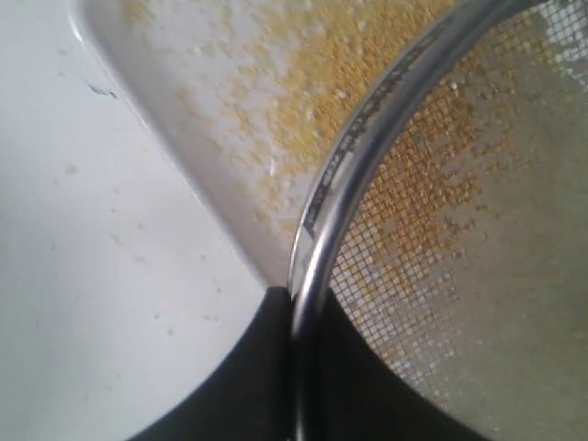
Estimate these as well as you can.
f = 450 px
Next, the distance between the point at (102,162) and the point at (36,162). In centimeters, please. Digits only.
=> 2.8
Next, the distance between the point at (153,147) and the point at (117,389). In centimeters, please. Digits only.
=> 12.5
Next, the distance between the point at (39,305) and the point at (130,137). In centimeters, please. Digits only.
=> 9.2
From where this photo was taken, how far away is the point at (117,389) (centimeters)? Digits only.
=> 23.1
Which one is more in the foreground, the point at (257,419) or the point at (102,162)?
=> point at (257,419)
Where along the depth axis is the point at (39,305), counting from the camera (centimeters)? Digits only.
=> 21.7
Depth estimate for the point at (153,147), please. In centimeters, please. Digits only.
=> 20.6
